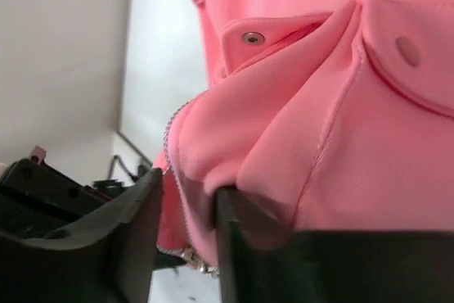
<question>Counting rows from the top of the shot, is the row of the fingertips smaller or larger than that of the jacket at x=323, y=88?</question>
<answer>larger</answer>
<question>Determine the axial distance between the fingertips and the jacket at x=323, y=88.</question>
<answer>approximately 1.6 cm</answer>
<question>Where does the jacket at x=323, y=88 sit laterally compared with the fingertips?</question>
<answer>5.6 cm to the right</answer>
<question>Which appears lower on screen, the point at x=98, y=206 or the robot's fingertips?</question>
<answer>the point at x=98, y=206</answer>
